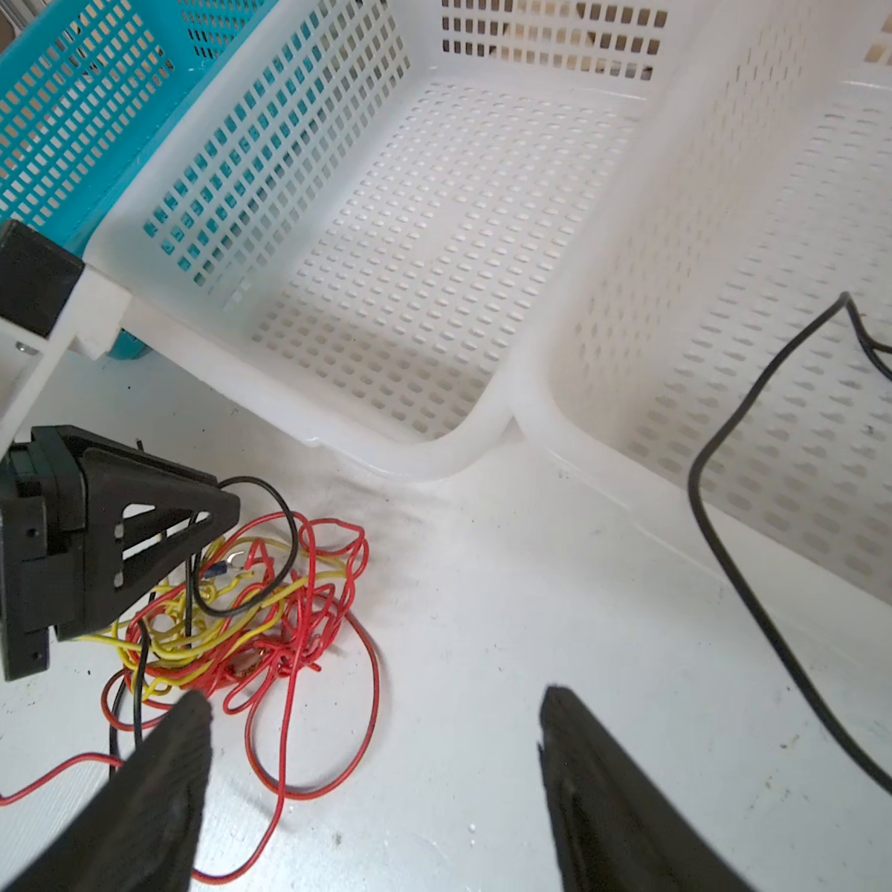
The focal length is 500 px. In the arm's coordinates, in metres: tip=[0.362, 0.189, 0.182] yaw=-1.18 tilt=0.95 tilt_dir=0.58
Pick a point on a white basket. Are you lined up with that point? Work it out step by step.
White basket: at (860, 153)
Going straight down, the gripper lands at: (461, 703)
Error right in the image ≈ 0.246 m
Error up in the image ≈ 0.255 m
Image right, in the arm's axes = (cos(yaw), sin(yaw)) = (cos(-1.18), sin(-1.18)) = (0.381, -0.925)
Image up, in the arm's axes = (-sin(yaw), cos(yaw)) = (0.925, 0.381)
Move = error right × image right + error up × image up = 0.246 × (0.381, -0.925) + 0.255 × (0.925, 0.381) = (0.330, -0.130) m
Goal = tip + move = (0.362, 0.189) + (0.330, -0.130) = (0.692, 0.059) m
Distance to move = √(0.330² + (-0.130)²) = 0.355 m
Lined up (within 0.02 m)? 0.355 ≥ 0.02, so no
